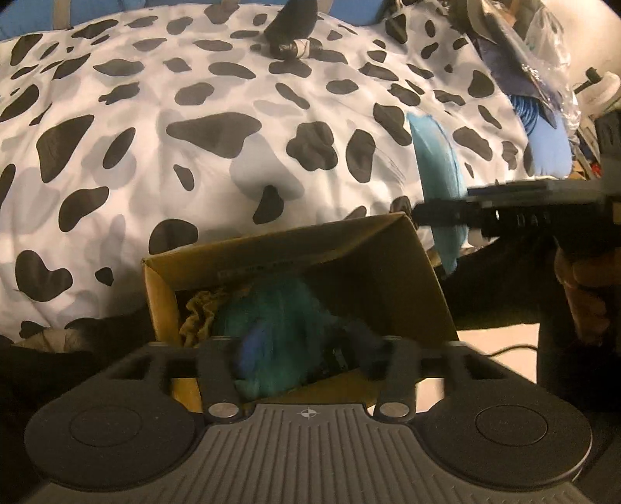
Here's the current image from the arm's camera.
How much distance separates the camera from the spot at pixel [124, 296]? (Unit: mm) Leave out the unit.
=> 268
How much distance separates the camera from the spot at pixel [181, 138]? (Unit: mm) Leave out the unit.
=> 272
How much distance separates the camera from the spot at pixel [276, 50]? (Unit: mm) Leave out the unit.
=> 389
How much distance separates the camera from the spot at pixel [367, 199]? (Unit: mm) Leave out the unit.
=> 353
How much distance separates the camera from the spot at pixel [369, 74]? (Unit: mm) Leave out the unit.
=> 452
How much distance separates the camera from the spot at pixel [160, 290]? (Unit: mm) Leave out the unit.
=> 225
